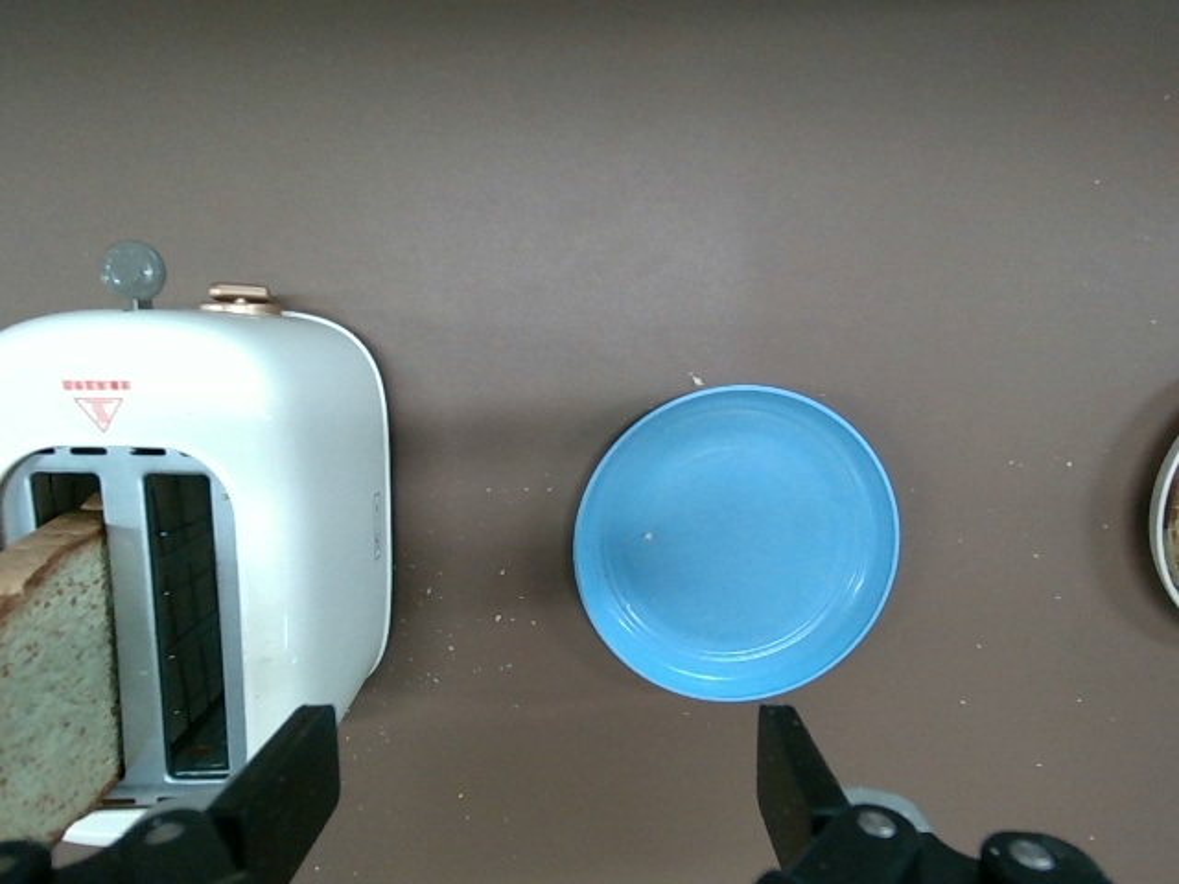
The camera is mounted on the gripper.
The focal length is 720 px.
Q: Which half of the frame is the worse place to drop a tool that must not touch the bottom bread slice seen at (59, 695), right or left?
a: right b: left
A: b
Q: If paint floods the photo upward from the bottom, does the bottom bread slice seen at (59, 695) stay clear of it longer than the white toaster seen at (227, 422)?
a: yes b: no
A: b
